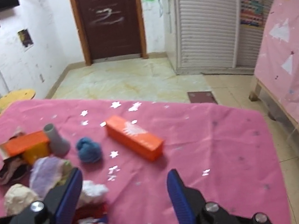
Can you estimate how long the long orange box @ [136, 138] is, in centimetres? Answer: 9.6 cm
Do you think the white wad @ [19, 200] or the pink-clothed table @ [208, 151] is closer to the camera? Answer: The white wad
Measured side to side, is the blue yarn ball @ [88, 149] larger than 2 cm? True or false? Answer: True
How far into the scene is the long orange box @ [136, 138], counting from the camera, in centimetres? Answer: 23.4 cm
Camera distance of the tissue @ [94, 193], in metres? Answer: 0.157 m
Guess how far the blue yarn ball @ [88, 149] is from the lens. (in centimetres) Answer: 22.7 cm
